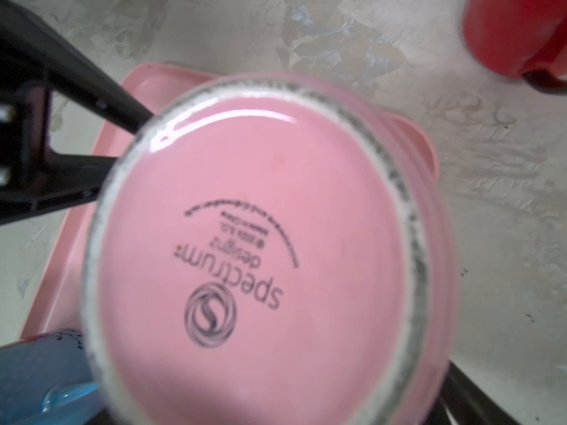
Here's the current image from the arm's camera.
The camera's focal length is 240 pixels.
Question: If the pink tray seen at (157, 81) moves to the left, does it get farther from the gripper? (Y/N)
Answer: Y

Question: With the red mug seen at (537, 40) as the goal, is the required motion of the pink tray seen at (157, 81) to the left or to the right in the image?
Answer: Right

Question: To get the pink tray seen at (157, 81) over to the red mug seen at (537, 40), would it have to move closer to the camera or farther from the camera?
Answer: Closer

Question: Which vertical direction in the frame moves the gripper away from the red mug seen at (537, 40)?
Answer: Down

